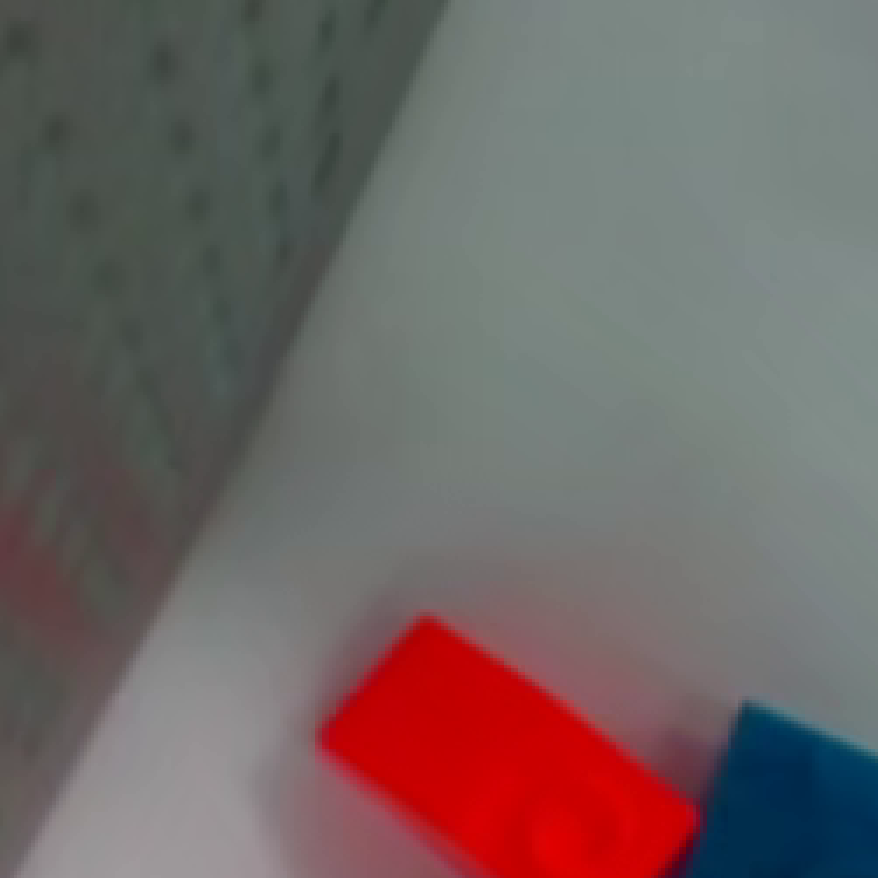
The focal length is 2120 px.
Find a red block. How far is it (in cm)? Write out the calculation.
Location: (452, 736)
Edge pixels: (453, 850), (565, 712)
Size in pixels = sqrt((565 - 453)**2 + (850 - 712)**2) = 178 px
True size ~ 1.5 cm
Distance = focal length * true size / size in pixels = 2120 * 1.5 / 178 = 17.9 cm
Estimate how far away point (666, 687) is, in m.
0.20
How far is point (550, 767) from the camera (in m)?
0.18
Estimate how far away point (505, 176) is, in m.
0.22
